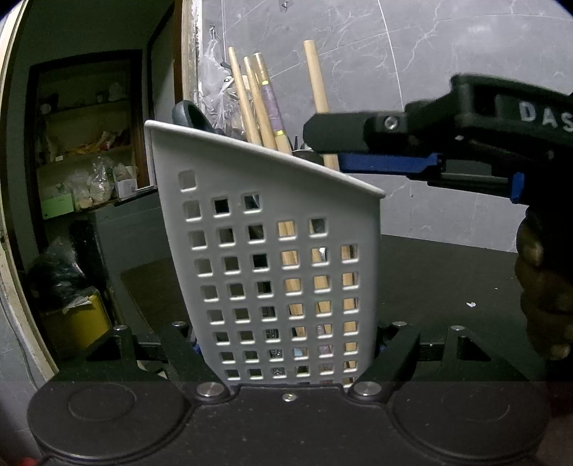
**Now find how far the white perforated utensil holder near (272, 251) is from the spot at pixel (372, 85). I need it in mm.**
approx. 546 mm

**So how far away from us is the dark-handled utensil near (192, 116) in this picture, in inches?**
approx. 4.2 in

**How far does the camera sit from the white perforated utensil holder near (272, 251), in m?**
approx. 0.089 m

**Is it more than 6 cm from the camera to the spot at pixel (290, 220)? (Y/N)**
Y

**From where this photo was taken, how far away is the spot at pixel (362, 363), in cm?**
approx. 10.4 cm

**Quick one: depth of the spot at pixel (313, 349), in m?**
approx. 0.102 m

